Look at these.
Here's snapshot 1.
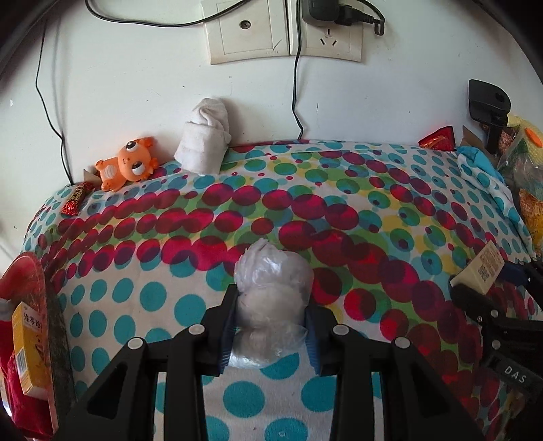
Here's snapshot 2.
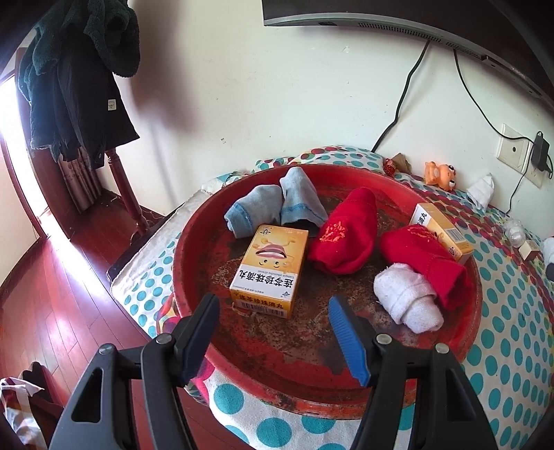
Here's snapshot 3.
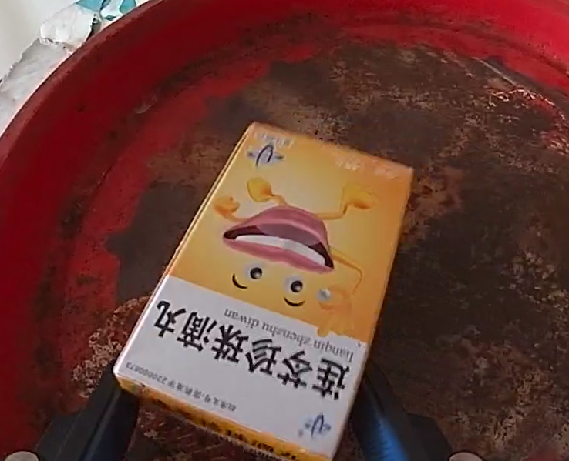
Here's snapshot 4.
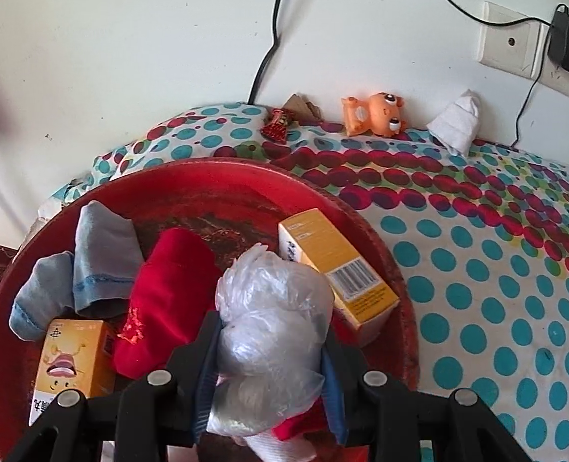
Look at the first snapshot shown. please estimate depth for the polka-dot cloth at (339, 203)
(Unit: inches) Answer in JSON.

{"result_in": 7}

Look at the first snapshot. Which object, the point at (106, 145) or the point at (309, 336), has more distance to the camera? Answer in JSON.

{"result": "point at (106, 145)"}

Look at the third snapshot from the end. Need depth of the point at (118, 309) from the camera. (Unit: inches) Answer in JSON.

{"result_in": 32}

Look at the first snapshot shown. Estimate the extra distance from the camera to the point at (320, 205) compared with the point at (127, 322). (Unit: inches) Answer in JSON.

{"result_in": 2}

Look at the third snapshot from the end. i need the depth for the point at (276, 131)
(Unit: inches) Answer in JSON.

{"result_in": 20}

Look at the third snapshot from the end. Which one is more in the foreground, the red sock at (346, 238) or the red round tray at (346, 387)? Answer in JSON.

{"result": "red round tray"}

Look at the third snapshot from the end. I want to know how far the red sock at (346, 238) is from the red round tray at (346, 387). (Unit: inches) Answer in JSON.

{"result_in": 5}

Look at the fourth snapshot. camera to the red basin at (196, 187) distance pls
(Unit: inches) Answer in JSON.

{"result_in": 12}

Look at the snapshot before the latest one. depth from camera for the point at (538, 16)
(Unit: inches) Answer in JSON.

{"result_in": 8}

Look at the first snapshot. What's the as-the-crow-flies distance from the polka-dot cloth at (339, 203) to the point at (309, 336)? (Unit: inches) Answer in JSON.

{"result_in": 5}

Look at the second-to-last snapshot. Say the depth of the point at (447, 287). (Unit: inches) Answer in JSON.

{"result_in": 6}

